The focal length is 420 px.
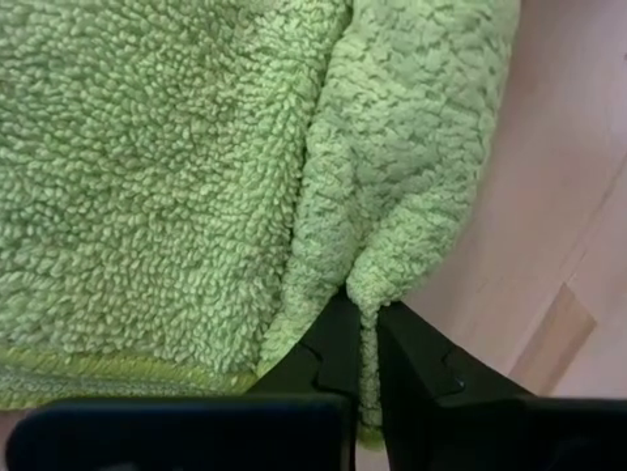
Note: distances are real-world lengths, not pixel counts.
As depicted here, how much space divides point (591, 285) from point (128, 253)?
0.159m

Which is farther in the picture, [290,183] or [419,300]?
[419,300]

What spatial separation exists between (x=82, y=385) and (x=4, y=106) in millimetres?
57

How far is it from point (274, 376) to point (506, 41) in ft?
0.273

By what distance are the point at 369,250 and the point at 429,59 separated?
4.3 cm

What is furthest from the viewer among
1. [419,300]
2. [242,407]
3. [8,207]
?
[419,300]

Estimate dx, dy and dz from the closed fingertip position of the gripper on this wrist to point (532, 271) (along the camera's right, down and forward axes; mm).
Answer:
(59, -8, 31)

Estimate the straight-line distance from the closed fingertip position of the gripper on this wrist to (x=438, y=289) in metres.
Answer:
0.027

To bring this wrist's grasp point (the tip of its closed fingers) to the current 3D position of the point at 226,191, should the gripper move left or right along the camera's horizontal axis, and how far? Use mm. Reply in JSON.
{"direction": "left", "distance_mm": 35}

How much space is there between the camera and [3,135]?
0.079 m

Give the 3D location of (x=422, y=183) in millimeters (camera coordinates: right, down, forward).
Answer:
(24, -11, 93)

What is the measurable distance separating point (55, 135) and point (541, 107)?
0.433 feet

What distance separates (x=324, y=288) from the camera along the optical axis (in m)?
0.099

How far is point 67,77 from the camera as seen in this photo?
8.2 cm

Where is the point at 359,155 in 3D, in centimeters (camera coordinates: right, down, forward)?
(1.0, -1.8, 9.3)

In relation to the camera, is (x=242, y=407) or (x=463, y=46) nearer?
(x=242, y=407)

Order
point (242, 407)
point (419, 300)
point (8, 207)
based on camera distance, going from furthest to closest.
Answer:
point (419, 300) → point (8, 207) → point (242, 407)

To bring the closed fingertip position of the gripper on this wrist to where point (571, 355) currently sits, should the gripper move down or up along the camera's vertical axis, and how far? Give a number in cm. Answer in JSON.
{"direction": "down", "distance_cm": 2.6}

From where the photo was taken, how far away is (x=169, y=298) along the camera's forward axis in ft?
0.314

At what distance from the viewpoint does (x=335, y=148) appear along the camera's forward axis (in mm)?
95

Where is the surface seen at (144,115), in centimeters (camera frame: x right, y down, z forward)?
(-3.4, -2.4, 8.8)

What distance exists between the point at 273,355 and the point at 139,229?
0.041 meters

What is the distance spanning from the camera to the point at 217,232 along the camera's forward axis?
0.317ft

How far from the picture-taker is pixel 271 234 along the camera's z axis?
3.89 inches

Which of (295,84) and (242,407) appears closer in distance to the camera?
(242,407)

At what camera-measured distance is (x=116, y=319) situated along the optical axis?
0.091 m

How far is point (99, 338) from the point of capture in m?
0.090
